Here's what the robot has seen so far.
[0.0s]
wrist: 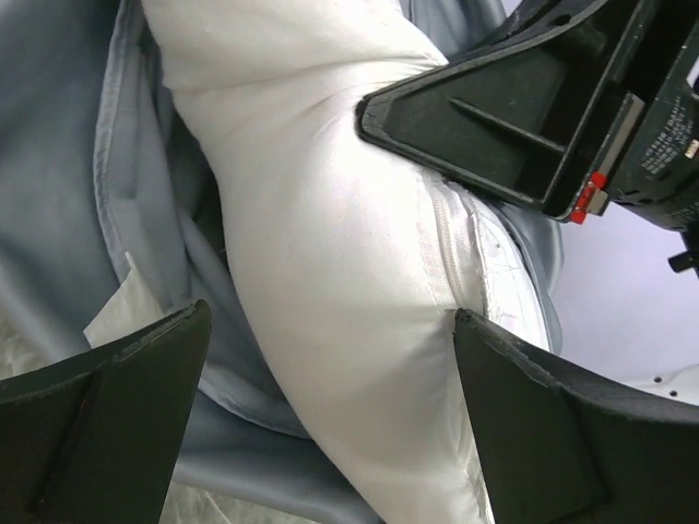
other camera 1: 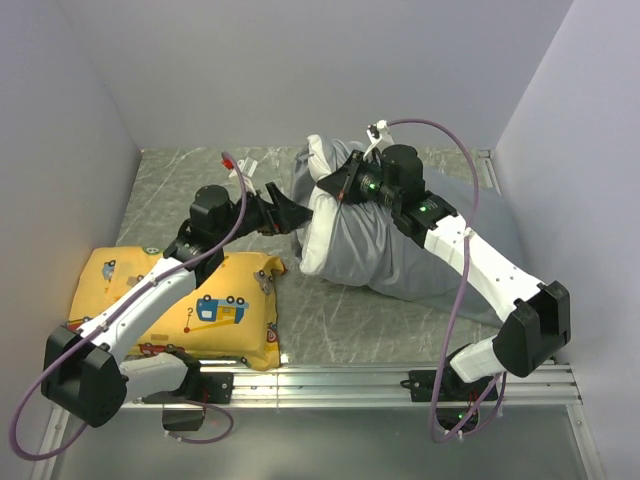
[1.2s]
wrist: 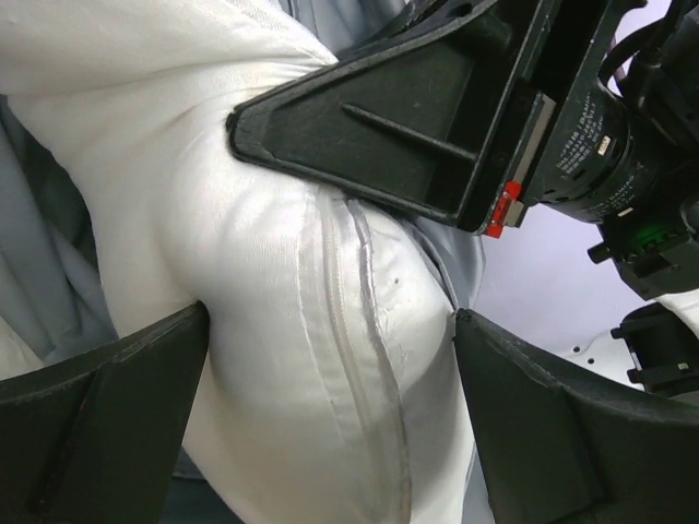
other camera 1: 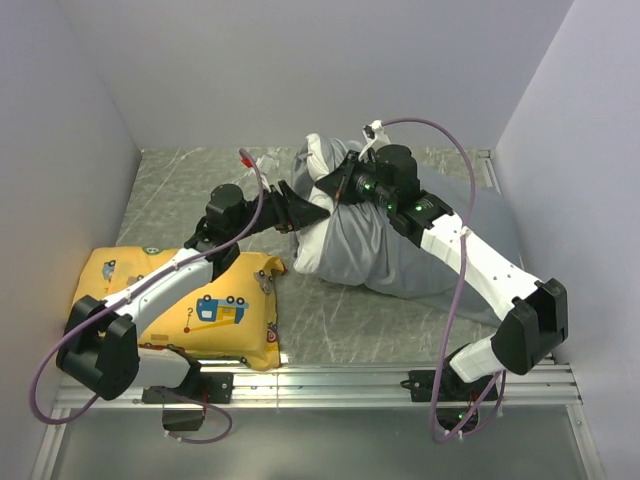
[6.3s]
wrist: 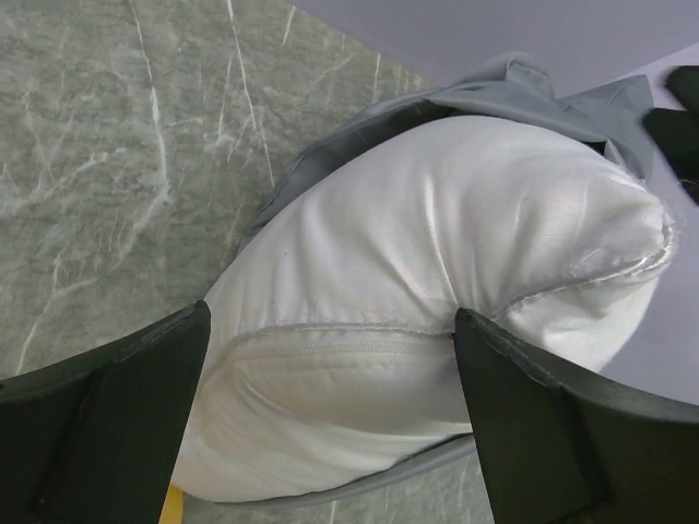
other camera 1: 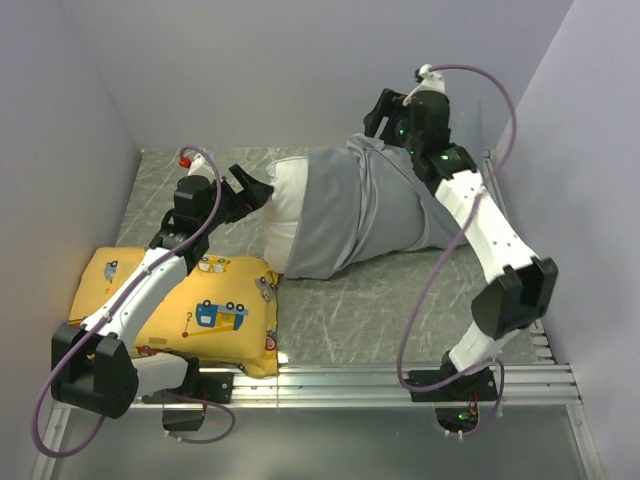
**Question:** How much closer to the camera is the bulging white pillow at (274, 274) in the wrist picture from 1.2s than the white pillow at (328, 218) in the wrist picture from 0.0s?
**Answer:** 1.2in.

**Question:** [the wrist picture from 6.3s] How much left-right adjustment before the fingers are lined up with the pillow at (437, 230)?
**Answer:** Right 1.5in.

